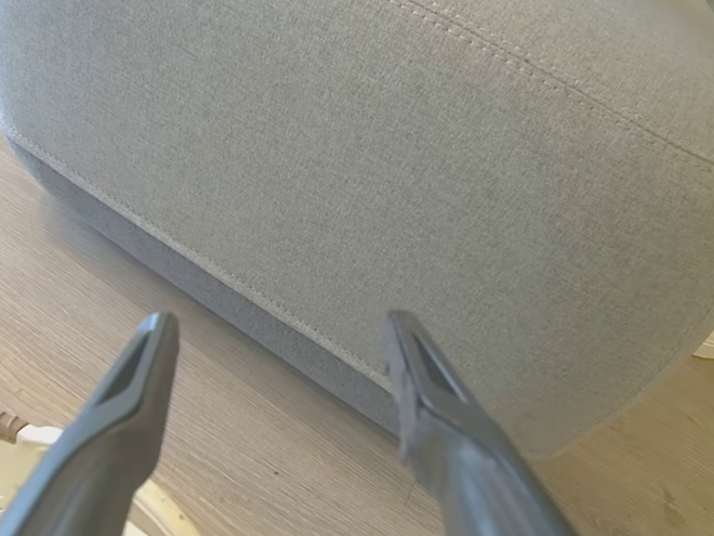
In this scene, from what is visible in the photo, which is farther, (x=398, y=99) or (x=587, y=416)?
(x=587, y=416)

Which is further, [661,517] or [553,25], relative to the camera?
[661,517]

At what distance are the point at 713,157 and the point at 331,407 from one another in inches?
13.72

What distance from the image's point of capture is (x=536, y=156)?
0.276 metres

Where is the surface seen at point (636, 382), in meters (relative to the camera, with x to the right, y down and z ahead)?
(0.165, 0.069, 0.334)

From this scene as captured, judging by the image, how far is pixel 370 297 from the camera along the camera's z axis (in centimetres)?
34.7

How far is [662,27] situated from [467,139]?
0.143 m

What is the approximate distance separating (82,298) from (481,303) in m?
0.360

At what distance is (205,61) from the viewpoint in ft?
1.028

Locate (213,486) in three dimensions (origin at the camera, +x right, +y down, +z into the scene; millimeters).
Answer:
(-111, 170, 402)

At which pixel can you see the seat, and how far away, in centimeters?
(364, 108), 29.1 centimeters

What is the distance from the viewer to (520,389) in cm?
34.1

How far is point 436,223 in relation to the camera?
303 millimetres

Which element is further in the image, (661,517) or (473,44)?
(661,517)

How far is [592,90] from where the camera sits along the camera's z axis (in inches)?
10.70

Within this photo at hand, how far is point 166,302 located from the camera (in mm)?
502

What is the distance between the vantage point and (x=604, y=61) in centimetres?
27.8

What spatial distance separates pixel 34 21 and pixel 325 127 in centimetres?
23.4
